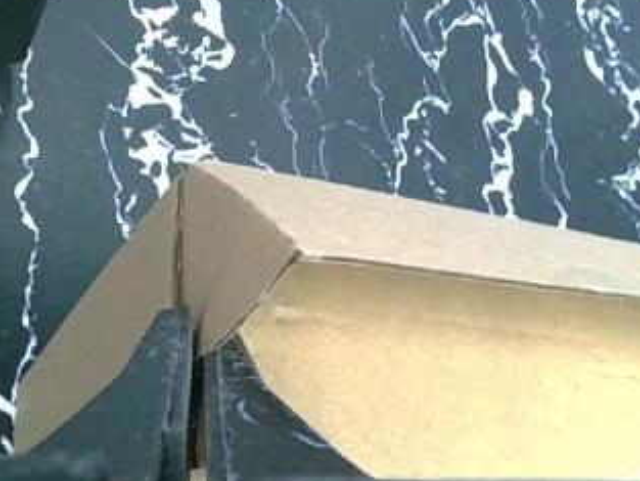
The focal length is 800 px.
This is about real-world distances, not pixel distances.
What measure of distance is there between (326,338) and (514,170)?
1.174 ft

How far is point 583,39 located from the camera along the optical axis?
59.6 cm

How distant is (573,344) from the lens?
0.20 metres

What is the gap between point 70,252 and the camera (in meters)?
0.34

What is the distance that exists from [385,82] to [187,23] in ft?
0.41

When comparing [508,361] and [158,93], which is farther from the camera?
[158,93]

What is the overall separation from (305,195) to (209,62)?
287 millimetres

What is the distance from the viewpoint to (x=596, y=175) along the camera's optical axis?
540 mm

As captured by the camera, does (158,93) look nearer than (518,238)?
No

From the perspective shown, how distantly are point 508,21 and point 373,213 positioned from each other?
447 mm

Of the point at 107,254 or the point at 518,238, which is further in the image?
the point at 107,254

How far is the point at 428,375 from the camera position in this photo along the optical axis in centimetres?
17.4

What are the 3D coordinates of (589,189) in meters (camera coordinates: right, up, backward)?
(0.169, 0.032, -0.530)

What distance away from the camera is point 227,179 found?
0.14 metres

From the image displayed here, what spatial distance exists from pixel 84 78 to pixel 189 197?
249mm

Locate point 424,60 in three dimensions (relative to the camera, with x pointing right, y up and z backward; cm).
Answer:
(6.3, 11.1, -50.2)

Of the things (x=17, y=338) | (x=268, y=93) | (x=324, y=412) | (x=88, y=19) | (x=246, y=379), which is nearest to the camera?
(x=246, y=379)

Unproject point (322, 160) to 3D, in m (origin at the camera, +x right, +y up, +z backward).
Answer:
(0.000, 0.042, -0.428)

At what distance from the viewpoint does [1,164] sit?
0.34m

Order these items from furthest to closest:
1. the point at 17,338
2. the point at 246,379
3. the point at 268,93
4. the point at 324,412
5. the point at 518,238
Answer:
the point at 268,93, the point at 17,338, the point at 518,238, the point at 324,412, the point at 246,379

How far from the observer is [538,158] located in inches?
20.35

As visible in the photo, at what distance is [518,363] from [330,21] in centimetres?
33.0

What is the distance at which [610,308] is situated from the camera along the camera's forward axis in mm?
192
